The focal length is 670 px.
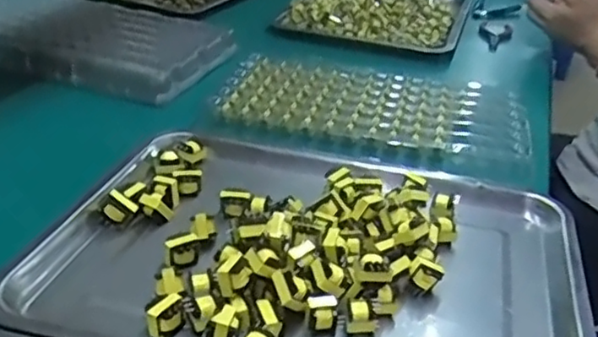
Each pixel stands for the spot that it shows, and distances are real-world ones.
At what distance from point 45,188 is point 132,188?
0.795 ft

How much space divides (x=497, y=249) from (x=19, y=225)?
0.51m

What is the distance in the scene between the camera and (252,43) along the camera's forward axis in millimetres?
987

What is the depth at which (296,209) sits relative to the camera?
0.55 metres

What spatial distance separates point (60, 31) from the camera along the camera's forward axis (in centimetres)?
85.0

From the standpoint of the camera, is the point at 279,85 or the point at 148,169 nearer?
the point at 148,169

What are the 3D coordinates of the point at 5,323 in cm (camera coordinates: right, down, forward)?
(-17.7, 9.4, 41.1)

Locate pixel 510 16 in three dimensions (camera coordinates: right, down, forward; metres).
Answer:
(0.378, -0.272, 1.182)

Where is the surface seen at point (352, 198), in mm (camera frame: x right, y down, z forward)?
(46, 26, 574)

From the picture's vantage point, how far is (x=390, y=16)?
1.03m

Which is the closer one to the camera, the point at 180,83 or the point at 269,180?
the point at 269,180

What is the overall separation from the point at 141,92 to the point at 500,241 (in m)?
0.42

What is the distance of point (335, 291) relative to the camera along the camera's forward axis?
446 mm

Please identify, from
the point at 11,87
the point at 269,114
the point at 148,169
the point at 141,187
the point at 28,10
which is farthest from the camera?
the point at 28,10

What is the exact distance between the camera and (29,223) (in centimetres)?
74.2

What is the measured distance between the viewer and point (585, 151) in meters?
1.04

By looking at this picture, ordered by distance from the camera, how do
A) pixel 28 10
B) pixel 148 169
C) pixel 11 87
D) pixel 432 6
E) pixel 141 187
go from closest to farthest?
pixel 141 187
pixel 148 169
pixel 11 87
pixel 28 10
pixel 432 6

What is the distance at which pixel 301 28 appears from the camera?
99.8cm

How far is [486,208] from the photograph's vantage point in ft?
1.91

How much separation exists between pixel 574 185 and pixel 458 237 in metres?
0.57

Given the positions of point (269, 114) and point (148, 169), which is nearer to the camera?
point (148, 169)

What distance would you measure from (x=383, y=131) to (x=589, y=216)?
0.47 meters

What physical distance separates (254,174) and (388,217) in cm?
16.5
